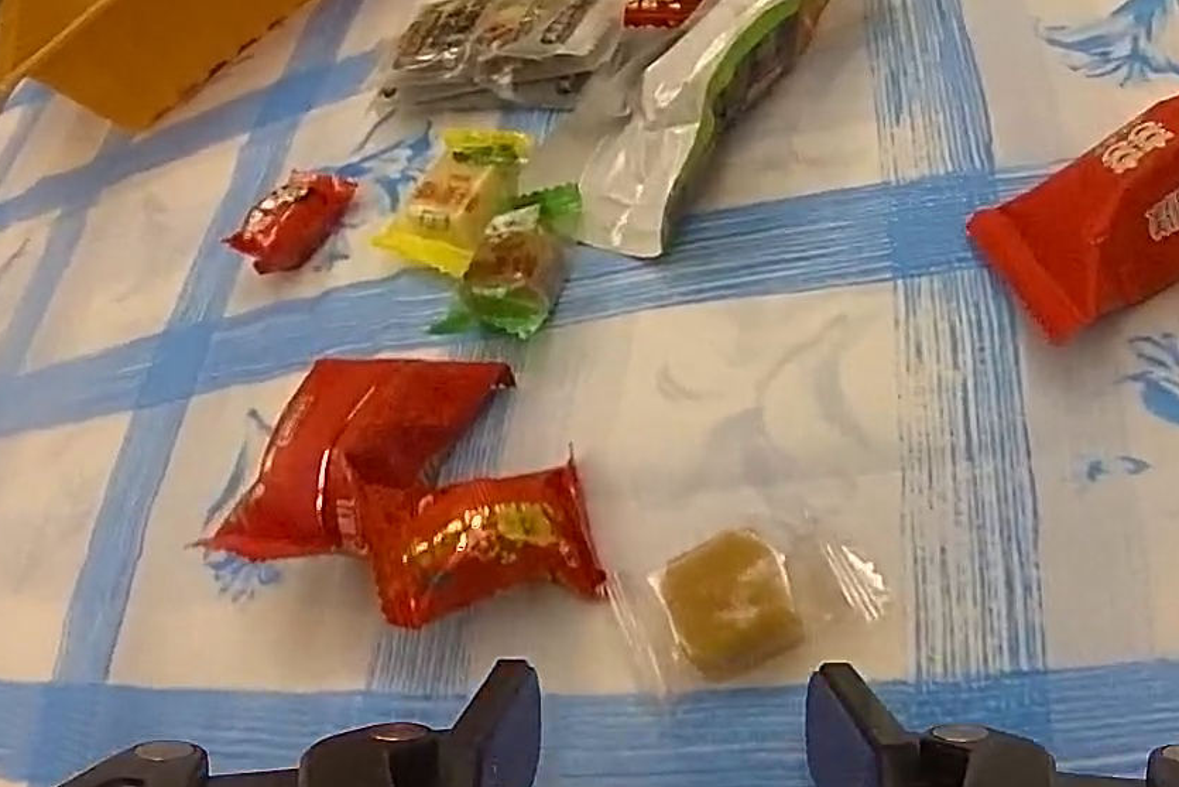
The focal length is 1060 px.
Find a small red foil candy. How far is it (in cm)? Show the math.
Location: (486, 539)
Endpoints: (367, 560), (589, 524)
Size in pixels = √((589 - 367)² + (560 - 524)²) = 225 px
Physical size ≈ 4.4 cm
Depth = focal length · physical size / size in pixels = 1060 · 4.4 / 225 = 20.7 cm
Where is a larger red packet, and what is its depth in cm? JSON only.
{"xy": [349, 454], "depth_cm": 20.6}
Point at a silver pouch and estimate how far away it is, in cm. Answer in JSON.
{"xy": [723, 79], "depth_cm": 24.3}
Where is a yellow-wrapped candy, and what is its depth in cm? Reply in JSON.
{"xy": [448, 199], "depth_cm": 26.9}
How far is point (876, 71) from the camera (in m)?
0.26
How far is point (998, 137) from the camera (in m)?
0.23
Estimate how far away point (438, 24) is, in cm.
30.3
